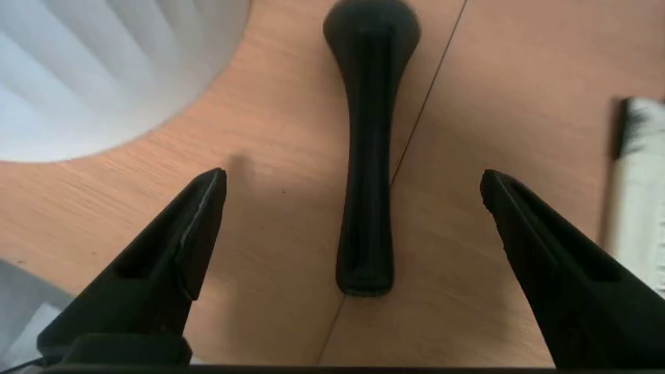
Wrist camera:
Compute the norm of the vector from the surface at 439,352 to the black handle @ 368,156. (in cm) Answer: 9.4 cm.
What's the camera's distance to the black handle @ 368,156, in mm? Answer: 160 mm.
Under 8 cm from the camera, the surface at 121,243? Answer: No.
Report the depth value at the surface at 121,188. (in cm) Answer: 16.1 cm.
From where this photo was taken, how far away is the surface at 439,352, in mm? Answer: 149 mm.
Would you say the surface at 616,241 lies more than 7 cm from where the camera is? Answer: Yes.
